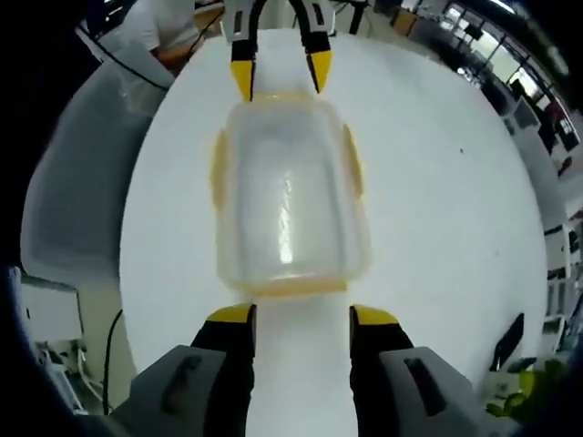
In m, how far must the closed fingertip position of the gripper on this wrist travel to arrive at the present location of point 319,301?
0.06

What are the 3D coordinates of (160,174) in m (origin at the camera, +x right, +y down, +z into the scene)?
(-0.189, -0.065, 0.209)

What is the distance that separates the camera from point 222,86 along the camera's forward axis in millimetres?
260

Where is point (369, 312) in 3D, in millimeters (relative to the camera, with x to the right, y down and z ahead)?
(39, 51, 94)

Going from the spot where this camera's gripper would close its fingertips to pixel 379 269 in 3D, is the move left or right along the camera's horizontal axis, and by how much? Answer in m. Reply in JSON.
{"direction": "right", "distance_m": 0.076}

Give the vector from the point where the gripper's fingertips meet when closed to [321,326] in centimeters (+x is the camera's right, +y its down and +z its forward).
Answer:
(1.1, 5.1, 4.7)

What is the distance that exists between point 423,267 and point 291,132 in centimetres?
24.0

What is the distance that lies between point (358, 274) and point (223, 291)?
0.464 feet

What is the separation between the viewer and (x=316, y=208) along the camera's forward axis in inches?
8.17

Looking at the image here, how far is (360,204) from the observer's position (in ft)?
0.69

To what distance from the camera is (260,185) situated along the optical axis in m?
0.21

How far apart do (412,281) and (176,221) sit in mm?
286

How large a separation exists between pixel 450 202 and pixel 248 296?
0.990 ft

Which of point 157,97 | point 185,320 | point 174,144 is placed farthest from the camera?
point 157,97

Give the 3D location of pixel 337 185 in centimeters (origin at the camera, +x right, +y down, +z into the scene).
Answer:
(4.4, -4.2, 21.7)

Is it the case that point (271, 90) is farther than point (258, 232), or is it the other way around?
point (271, 90)

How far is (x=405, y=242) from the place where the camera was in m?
0.20

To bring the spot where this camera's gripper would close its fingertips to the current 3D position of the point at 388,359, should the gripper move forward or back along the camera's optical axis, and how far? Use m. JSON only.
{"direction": "back", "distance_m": 0.075}

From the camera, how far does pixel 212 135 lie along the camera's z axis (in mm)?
228

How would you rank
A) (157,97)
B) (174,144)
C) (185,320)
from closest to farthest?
(185,320) → (174,144) → (157,97)

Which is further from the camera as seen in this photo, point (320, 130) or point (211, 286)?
point (320, 130)

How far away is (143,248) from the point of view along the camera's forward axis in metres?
0.18

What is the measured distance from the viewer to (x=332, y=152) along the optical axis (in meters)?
0.23

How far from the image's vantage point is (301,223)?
0.663 feet

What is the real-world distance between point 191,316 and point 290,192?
0.18 meters

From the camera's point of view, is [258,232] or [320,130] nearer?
[258,232]

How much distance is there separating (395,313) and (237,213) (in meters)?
0.21
